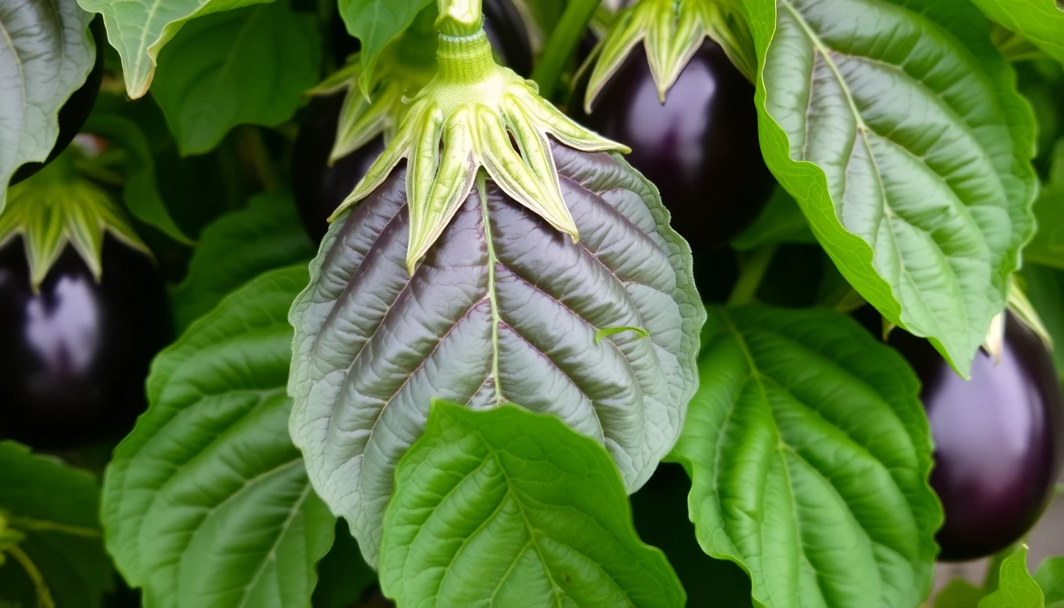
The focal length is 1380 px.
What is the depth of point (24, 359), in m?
0.613
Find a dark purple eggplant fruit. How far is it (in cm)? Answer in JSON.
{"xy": [689, 142], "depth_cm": 56.8}
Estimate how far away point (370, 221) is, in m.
0.507
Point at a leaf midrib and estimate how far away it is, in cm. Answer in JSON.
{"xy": [491, 280], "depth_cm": 49.4}
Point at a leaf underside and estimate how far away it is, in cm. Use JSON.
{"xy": [494, 329], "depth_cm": 49.2}
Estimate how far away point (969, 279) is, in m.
0.570
